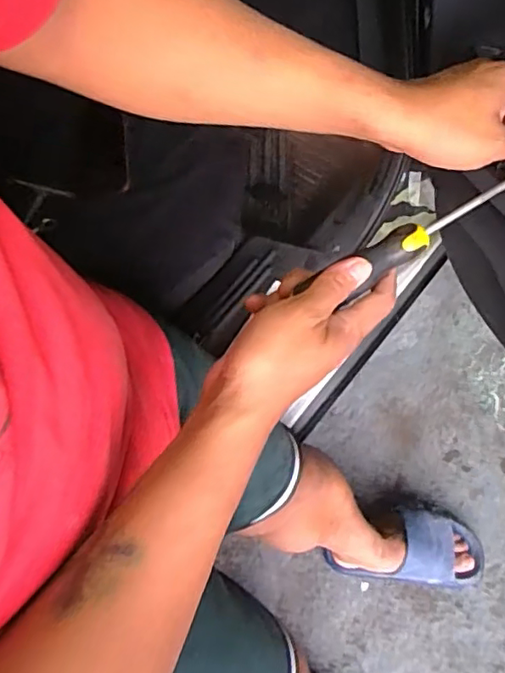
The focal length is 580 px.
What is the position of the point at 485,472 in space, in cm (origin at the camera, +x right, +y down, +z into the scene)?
(48.0, 26.3, 115.0)

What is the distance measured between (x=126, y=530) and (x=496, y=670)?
3.135ft

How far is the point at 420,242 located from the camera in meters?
0.410

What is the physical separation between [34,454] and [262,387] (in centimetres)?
12.8

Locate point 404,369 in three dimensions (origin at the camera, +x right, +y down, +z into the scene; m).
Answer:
(0.348, 0.063, 1.255)

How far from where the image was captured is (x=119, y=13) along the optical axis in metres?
0.335

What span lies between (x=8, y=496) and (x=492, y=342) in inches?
44.01

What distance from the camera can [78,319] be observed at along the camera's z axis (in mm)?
365

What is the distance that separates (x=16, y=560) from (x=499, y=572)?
3.291 ft

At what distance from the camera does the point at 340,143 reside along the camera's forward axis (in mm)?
1057

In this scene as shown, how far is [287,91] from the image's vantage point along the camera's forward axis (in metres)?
0.375

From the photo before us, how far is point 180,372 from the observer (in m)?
0.565

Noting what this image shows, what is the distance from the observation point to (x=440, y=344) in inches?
49.31

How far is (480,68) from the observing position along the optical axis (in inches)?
14.68

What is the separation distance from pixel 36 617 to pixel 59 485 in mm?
66

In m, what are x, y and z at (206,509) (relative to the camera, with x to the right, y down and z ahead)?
(-0.021, 0.095, 0.353)

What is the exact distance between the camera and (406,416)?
1.223 m
